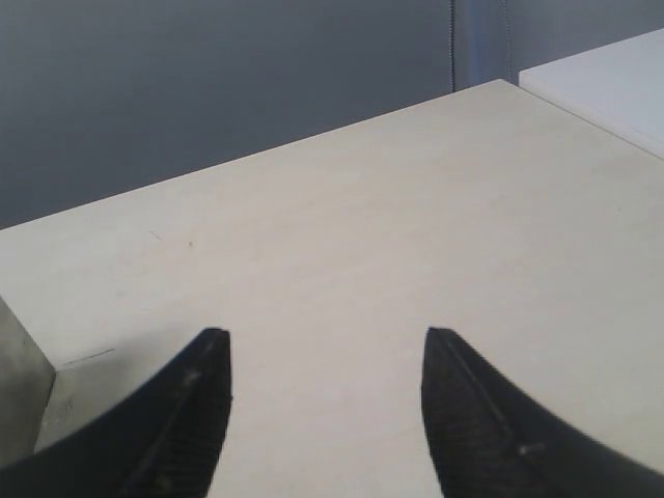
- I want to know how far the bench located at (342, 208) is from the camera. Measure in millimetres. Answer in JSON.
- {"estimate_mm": 516}
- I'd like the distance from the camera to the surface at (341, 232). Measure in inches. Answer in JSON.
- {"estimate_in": 19.0}
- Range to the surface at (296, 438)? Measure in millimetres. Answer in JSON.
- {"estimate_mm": 316}
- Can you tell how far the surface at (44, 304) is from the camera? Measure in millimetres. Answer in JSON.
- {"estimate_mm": 496}
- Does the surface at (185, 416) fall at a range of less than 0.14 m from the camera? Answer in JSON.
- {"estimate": true}
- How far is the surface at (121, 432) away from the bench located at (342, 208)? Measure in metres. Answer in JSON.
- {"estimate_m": 0.447}
